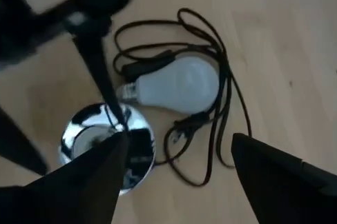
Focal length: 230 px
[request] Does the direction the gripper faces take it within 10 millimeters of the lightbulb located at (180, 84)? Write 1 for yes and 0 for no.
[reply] 0
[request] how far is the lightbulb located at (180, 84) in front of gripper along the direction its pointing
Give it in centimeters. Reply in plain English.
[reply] Projected onto the approach axis, the distance from the fingertips to the lightbulb located at (180, 84) comes to 14.8 centimeters.
